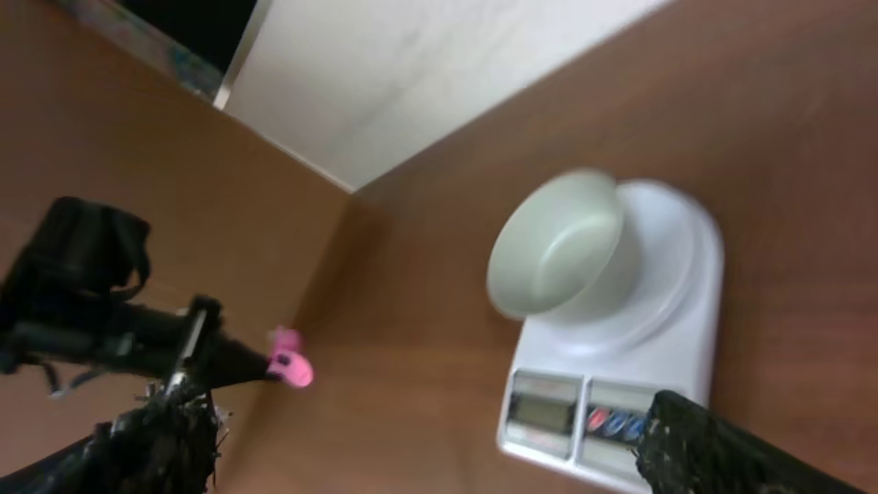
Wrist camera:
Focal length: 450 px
If you want to line up with the scale at pixel 590,371, is it a left or a right move?
[1] right
[2] left
1
If you want to line up with the white bowl at pixel 565,255, is it a left or a right move?
[1] left
[2] right
2
Suppose you drive the end effector forward by 0.08 m. Would you still come up short of the scale at pixel 590,371?
[1] No
[2] Yes
2
How far forward along the gripper's pointing direction does the white bowl at pixel 565,255 sit relative to the gripper's fingertips?
[1] 0.41 m
[2] 0.26 m
2
